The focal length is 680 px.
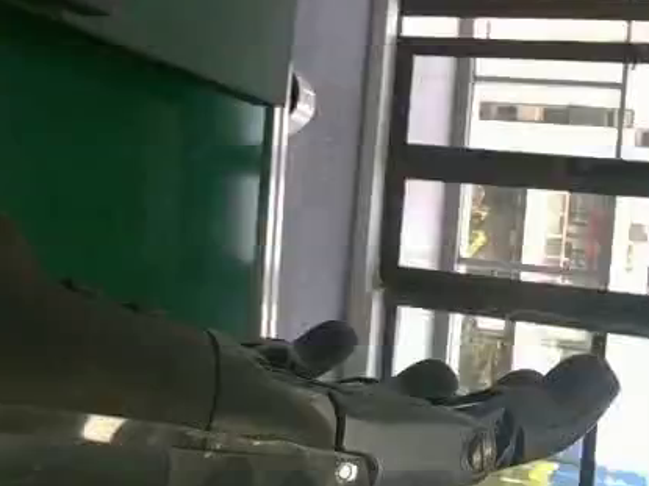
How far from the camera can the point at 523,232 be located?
252.0 cm

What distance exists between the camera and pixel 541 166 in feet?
8.09

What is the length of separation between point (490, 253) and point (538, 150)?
44.2cm

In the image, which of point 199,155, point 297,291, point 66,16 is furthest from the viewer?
point 297,291

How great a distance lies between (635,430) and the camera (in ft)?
7.66

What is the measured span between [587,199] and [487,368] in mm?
772

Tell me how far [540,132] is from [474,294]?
2.221ft

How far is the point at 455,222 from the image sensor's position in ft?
8.67

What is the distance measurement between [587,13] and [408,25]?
71.9cm

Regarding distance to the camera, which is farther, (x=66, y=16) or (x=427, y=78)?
(x=427, y=78)

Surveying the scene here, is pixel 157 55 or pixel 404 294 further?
pixel 404 294

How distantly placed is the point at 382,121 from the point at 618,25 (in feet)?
3.18

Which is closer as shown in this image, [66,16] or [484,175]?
[66,16]

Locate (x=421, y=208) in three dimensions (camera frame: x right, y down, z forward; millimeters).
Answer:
(396, -139, 2701)

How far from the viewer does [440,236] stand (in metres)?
2.68

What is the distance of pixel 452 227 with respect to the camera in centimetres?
264.8

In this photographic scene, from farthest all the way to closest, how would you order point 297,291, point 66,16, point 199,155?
point 297,291 → point 199,155 → point 66,16

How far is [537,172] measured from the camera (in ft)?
8.12

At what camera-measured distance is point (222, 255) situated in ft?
2.27

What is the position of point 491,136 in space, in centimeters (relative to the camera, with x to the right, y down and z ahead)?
(65.9, -41.8, 258.0)

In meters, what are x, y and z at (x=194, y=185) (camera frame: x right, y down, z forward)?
(-0.116, -0.054, 0.648)

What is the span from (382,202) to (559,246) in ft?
2.34

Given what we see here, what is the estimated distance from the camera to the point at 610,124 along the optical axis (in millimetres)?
2364
